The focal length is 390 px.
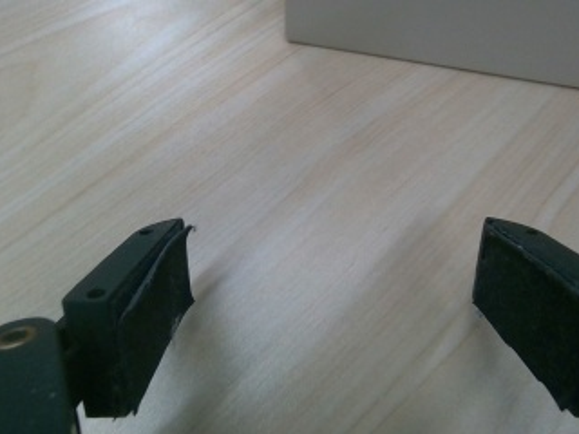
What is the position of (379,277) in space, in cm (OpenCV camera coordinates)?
(2.7, 1.8, 11.7)

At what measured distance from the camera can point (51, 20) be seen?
0.533ft

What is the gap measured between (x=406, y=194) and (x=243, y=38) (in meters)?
0.09

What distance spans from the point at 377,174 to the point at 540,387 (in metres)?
0.08

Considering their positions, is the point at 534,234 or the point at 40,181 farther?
the point at 40,181

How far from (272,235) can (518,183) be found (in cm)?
8.5

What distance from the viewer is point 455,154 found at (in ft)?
0.45

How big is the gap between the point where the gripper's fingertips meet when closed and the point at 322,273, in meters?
0.01

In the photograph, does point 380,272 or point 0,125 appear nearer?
point 380,272

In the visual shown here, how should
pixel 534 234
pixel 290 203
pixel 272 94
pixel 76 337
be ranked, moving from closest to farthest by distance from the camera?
pixel 76 337 → pixel 534 234 → pixel 290 203 → pixel 272 94

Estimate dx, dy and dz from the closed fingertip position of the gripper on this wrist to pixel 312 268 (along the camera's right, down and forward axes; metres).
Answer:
(-0.004, 0.008, 0.004)

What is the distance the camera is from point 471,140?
0.458ft

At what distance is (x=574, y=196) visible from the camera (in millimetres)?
130

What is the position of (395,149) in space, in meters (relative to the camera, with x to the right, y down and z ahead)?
(0.037, -0.024, 0.137)

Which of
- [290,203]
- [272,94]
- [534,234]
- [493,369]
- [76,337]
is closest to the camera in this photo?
[76,337]

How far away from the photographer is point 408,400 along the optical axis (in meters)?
0.10

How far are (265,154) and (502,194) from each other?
0.265 feet

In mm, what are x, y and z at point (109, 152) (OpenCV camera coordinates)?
(-61, -22, 134)

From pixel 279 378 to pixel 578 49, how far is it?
0.16 m

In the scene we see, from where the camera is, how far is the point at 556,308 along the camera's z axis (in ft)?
0.23

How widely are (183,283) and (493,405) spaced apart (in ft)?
0.28

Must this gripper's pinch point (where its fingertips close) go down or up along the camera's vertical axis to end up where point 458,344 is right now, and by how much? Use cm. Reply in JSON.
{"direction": "down", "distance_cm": 2.8}

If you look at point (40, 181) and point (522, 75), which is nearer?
point (40, 181)

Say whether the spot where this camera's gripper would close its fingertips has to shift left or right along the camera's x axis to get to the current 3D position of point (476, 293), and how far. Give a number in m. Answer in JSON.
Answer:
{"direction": "right", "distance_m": 0.041}

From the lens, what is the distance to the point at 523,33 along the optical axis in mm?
143

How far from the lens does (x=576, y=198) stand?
0.13m

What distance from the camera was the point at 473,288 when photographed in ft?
0.37
